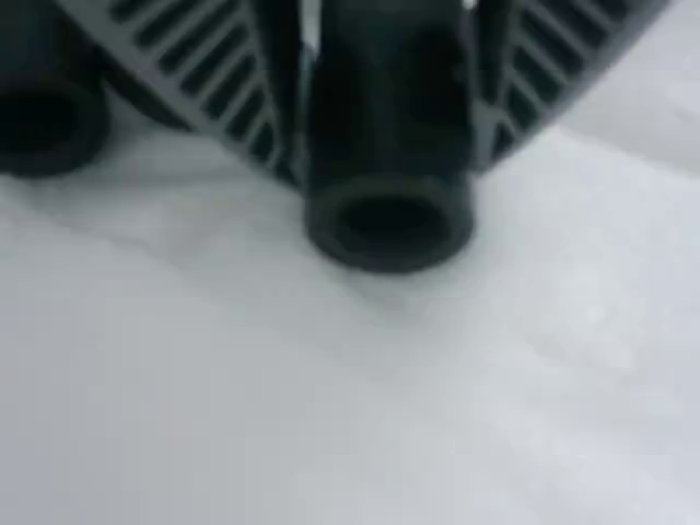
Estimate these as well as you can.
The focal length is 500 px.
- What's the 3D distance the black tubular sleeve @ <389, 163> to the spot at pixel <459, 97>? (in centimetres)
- 1.8 centimetres
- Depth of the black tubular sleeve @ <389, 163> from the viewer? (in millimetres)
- 83 millimetres
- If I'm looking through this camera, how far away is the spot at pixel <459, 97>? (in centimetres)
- 8.7 centimetres
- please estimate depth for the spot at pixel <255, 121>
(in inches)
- 3.3 inches
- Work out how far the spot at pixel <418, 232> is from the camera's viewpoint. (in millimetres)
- 99 millimetres
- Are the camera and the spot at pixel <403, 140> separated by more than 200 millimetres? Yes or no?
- no
